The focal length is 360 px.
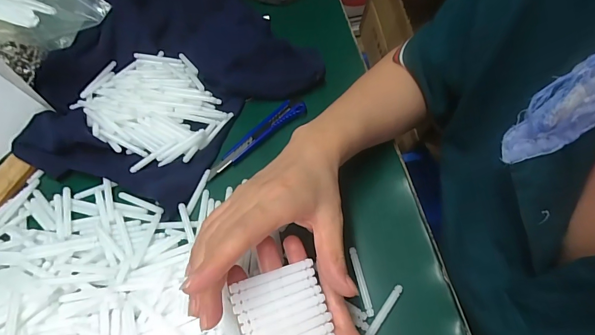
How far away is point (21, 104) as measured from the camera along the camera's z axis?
0.404 meters

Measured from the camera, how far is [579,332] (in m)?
0.189

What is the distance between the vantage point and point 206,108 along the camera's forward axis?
419 mm

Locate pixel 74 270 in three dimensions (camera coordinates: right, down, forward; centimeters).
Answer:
(-19.1, 8.9, 32.5)

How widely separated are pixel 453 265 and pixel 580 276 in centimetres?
11.4

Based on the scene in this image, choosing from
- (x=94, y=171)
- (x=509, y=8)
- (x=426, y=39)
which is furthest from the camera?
(x=94, y=171)

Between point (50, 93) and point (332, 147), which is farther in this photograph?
point (50, 93)

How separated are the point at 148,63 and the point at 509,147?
42.0 cm

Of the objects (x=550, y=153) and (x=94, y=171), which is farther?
(x=94, y=171)

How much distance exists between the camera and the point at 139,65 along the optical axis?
0.459 meters

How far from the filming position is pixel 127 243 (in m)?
0.351

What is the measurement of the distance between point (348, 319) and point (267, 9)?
441 millimetres

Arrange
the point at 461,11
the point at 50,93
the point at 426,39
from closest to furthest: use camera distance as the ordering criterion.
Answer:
the point at 461,11
the point at 426,39
the point at 50,93

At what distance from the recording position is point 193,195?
1.213 ft

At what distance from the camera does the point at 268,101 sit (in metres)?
0.431

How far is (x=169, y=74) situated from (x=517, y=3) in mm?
369

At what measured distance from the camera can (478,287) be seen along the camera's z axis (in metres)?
0.260

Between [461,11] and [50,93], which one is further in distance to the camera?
[50,93]

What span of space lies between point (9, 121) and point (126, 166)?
0.137m

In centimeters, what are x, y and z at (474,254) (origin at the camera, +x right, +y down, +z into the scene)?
(13.5, 6.6, 26.3)

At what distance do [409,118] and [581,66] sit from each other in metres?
0.188

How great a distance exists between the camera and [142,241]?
1.148ft

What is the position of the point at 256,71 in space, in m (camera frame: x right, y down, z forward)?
(-0.046, -0.112, 0.421)
